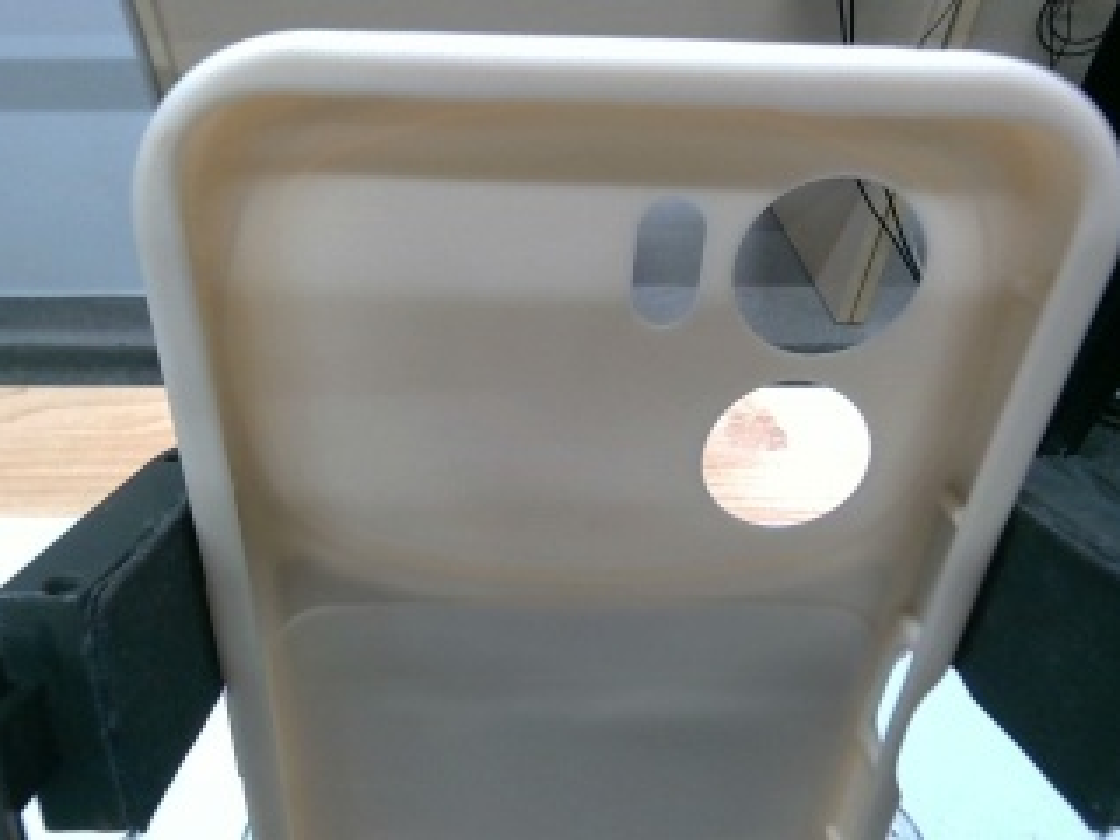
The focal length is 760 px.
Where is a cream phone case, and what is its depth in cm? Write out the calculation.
Position in the image: (631, 435)
Opposite edges: (180, 435), (1037, 435)
Size in the image = 1037 - 180 = 857 px
Physical size: about 7.8 cm
Depth = focal length * physical size / size in the image = 760 * 7.8 / 857 = 6.9 cm
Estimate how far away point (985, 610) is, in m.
0.08
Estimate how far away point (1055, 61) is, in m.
1.11
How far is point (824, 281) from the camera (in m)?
1.52
